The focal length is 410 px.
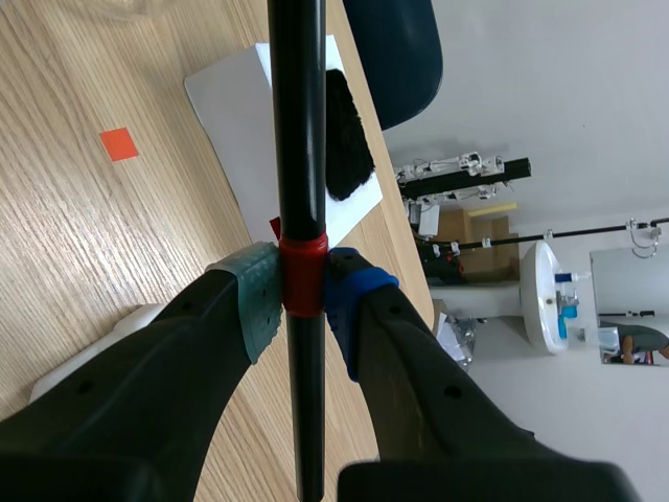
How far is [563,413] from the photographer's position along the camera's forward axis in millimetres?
2192

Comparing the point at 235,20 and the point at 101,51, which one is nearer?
the point at 101,51

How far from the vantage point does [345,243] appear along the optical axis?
48.5 cm

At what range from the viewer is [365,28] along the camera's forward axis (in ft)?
1.997

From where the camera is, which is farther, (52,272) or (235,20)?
(235,20)

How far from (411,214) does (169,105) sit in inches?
81.78

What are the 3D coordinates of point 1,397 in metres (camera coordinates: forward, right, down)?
(0.204, -0.172, 0.075)

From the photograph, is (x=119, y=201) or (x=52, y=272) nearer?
(x=52, y=272)

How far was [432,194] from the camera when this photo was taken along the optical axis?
210.2 centimetres

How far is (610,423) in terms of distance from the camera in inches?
82.09

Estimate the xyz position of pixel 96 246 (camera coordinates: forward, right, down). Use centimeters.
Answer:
(24.9, -15.0, -0.1)

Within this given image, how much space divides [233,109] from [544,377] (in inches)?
96.41

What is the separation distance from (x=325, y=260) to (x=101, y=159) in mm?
210

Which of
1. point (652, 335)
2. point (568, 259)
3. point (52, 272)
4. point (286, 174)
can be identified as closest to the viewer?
point (286, 174)

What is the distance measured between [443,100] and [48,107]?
1691 mm

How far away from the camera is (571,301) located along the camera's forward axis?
2.241 metres

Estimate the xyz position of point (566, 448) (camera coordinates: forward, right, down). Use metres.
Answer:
(2.168, 1.209, 1.072)

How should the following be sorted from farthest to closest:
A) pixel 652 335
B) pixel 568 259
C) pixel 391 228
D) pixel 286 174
pixel 568 259 → pixel 652 335 → pixel 391 228 → pixel 286 174

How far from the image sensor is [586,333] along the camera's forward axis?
2.137m

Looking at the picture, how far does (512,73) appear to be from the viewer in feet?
5.039

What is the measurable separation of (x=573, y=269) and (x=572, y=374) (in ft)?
1.961

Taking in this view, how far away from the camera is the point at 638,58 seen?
4.593 ft

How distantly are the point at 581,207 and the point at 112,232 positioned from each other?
2542mm
